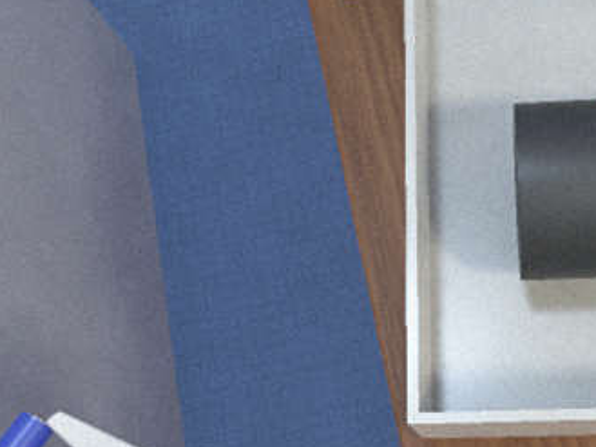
[request] closer to camera: the point at (11, 178) or the point at (343, 187)?
[reply] the point at (11, 178)
[request] Now find how far the point at (343, 187) is from the point at (11, 178).
[reply] 477 mm
[request] From the camera, how far is the point at (163, 227)?
[reply] 1281 mm
[request] the camera and the point at (511, 160) more than 900 mm apart? True or false?
[reply] false
[request] What distance is the point at (506, 198) from the camera at?
[reply] 477 mm
[request] How far does the camera sit from the point at (526, 171)?
[reply] 388 mm
